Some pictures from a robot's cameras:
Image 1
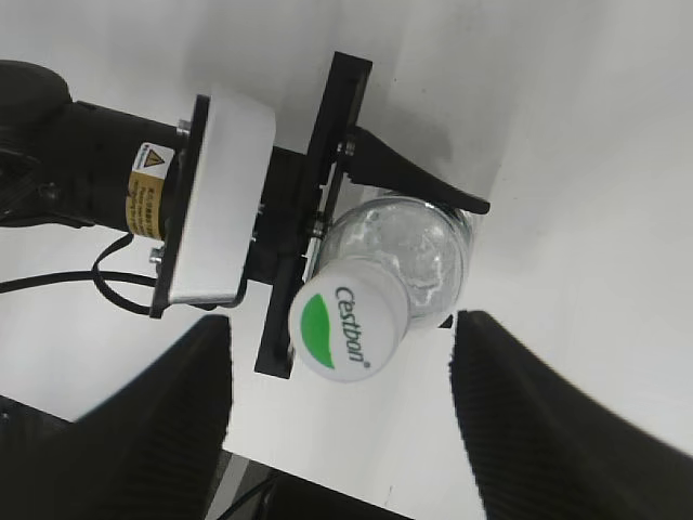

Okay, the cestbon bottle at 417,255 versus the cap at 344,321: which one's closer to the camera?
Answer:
cap
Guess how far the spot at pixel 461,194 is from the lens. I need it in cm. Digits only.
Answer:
24.6
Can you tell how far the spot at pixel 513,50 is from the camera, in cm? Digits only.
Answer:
28.0
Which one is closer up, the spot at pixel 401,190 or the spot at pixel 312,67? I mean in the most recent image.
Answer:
spot at pixel 401,190
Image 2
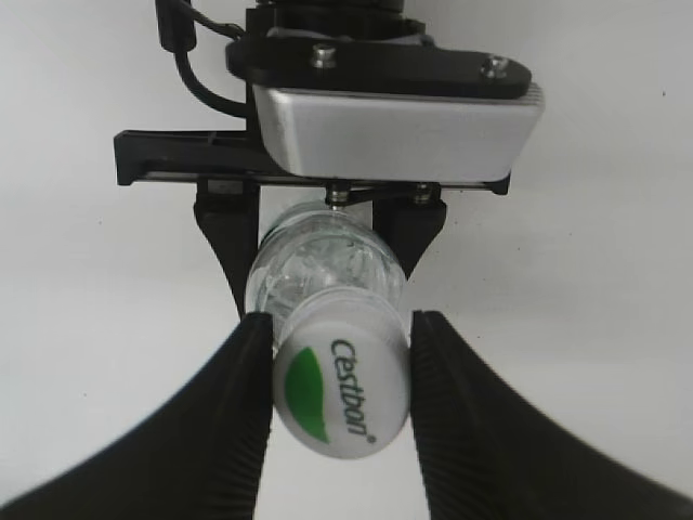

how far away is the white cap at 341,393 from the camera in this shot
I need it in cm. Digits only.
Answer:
11.0
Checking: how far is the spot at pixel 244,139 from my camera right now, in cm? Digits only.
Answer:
20.6
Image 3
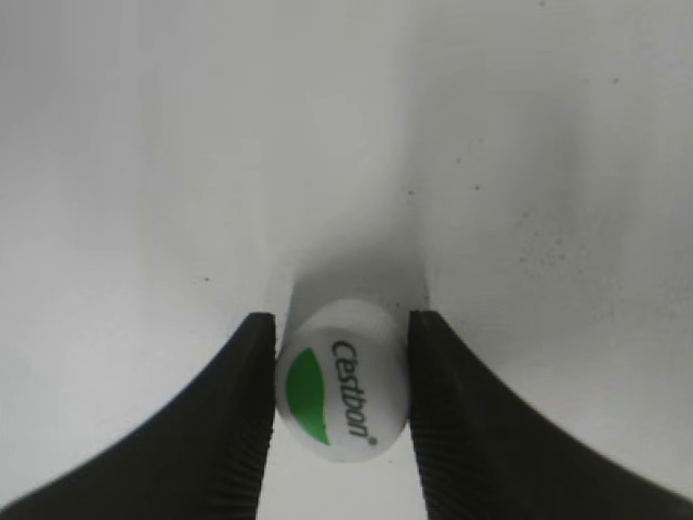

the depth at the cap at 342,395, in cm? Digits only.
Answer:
11.0
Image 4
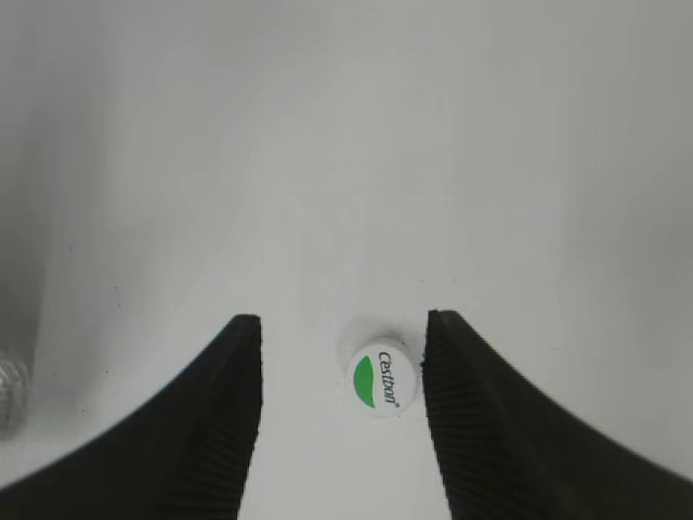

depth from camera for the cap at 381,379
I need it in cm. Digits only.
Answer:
22.0
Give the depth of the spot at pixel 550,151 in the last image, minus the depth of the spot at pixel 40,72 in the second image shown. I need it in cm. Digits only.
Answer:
-5.1
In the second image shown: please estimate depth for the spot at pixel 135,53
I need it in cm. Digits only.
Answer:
27.0
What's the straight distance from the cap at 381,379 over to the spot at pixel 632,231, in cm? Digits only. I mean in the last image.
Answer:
11.7
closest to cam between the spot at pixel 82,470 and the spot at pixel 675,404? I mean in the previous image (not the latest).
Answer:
spot at pixel 82,470
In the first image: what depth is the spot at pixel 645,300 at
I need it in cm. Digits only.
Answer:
28.9
